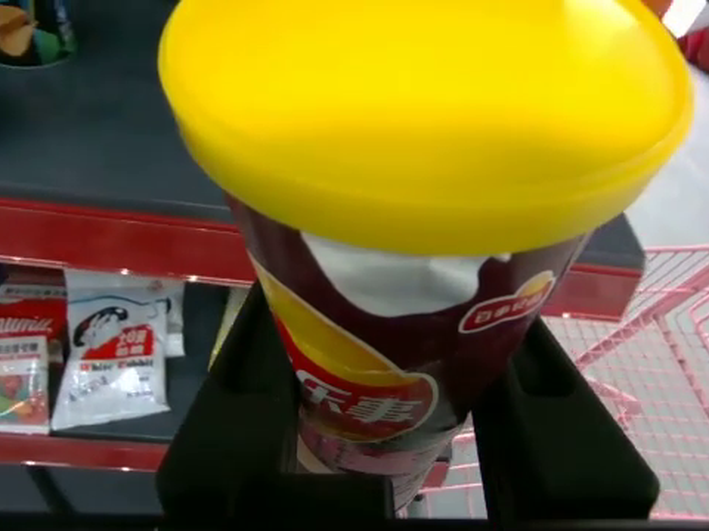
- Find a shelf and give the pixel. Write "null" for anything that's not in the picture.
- (43, 229)
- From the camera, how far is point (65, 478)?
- 91.4 centimetres
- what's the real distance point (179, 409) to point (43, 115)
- 42.3 centimetres
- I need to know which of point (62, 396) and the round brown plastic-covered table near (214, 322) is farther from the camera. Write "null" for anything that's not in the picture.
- null
